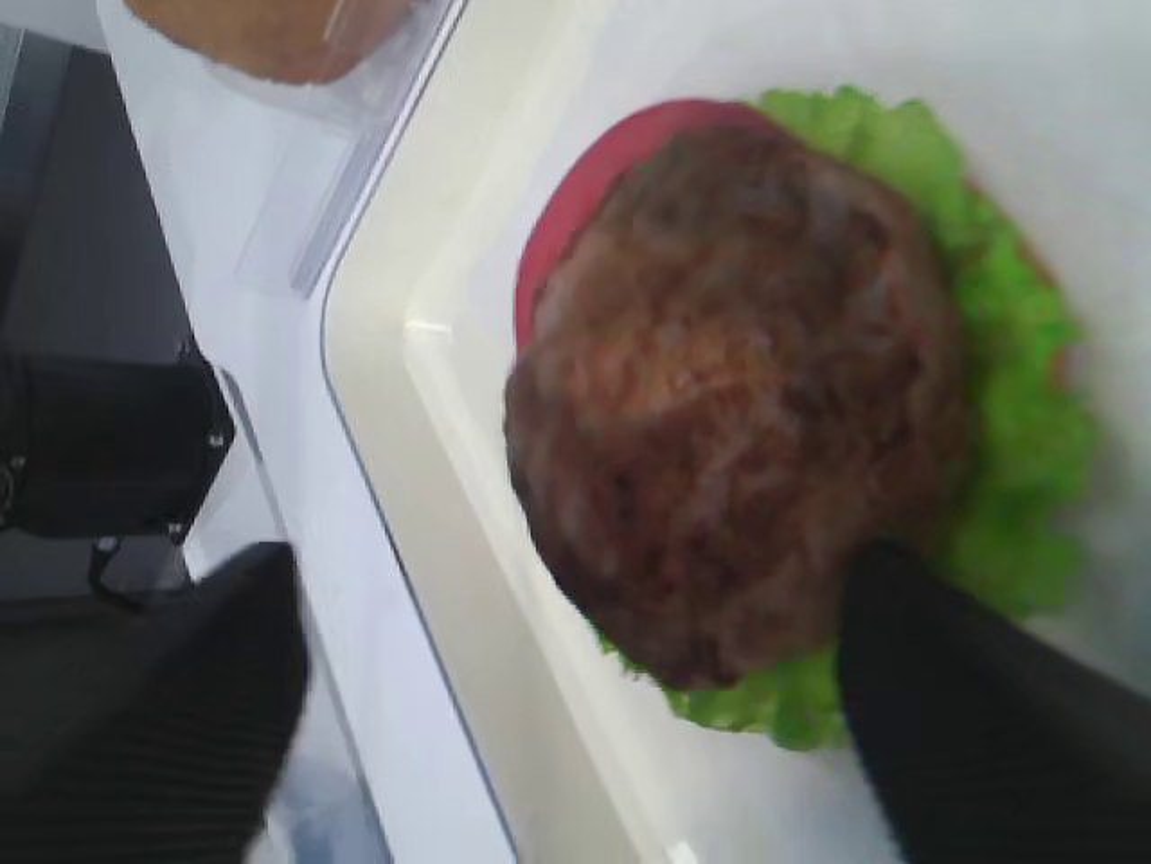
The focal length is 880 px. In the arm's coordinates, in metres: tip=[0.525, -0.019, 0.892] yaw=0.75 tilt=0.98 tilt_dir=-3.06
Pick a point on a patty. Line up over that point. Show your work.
Patty: at (738, 378)
Spot straight below the gripper: (708, 581)
Gap right in the picture ≈ 0.009 m
Gap up in the picture ≈ 0.031 m
Picture right, in the arm's axes = (cos(yaw), sin(yaw)) = (cos(0.75), sin(0.75)) = (0.732, 0.682)
Picture up, in the arm's axes = (-sin(yaw), cos(yaw)) = (-0.682, 0.732)
Move = gap right × picture right + gap up × picture up = 0.009 × (0.732, 0.682) + 0.031 × (-0.682, 0.732) = (-0.015, 0.029) m
Target = tip + move = (0.525, -0.019) + (-0.015, 0.029) = (0.510, 0.010) m
Distance to move = √((-0.015)² + 0.029²) = 0.033 m
Lined up already (within 0.02 m)? 0.033 ≥ 0.02, so no
